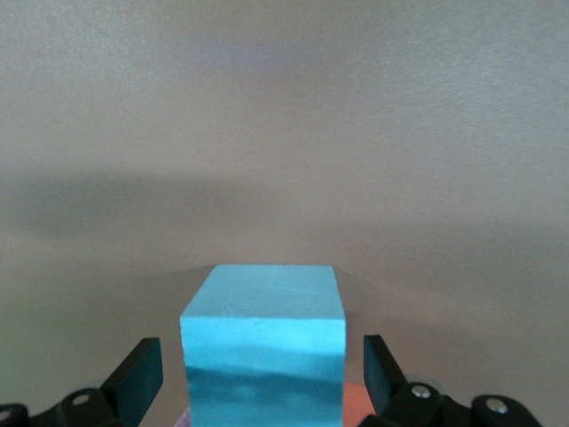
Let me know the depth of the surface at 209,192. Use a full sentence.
Looking through the camera, the surface at 209,192 is about 17.8 cm away.
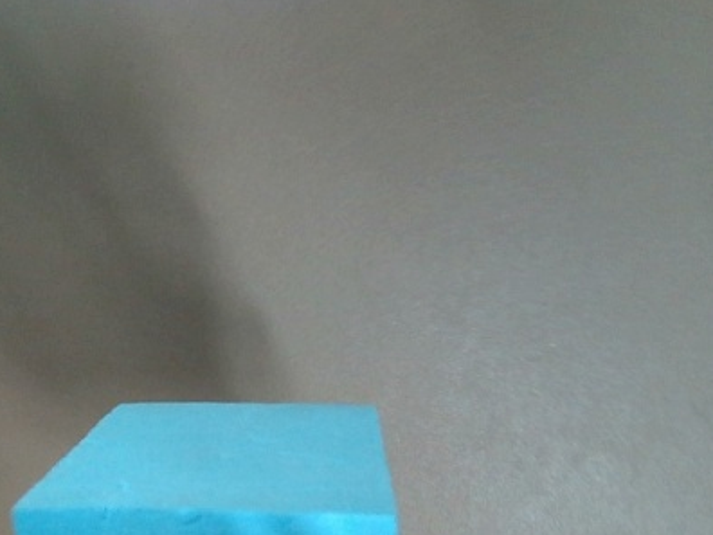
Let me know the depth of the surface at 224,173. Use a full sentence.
Looking through the camera, the surface at 224,173 is about 24.9 cm away.
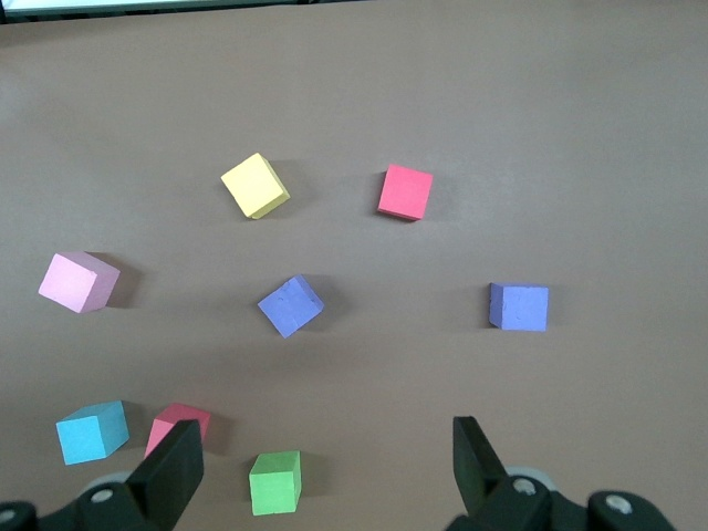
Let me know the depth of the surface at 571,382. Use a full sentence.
Looking through the camera, the surface at 571,382 is about 62.3 cm away.
